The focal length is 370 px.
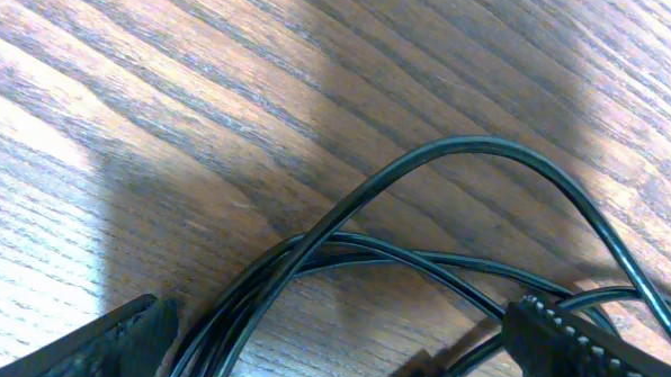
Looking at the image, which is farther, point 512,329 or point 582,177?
point 582,177

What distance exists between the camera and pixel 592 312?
119 mm

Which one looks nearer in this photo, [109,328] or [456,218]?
[109,328]

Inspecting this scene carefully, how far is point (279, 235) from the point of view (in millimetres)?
104

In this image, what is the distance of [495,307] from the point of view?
0.373ft

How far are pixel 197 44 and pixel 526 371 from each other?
119mm

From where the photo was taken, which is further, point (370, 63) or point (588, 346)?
point (370, 63)

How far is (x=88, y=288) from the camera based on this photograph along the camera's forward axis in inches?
3.82

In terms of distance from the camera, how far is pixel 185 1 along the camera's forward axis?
9.8 cm

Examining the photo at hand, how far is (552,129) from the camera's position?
0.117 m

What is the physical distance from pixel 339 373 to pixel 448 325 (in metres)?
0.037

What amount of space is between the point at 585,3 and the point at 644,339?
0.116 m

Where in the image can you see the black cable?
(473, 145)

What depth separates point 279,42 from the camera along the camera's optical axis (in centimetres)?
10.3

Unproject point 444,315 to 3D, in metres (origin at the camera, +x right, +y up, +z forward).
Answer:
(0.034, -0.040, 0.113)

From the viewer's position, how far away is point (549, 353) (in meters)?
0.078

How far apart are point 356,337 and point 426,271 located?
29mm

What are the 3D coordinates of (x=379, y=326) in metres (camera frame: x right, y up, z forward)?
(0.013, -0.042, 0.110)
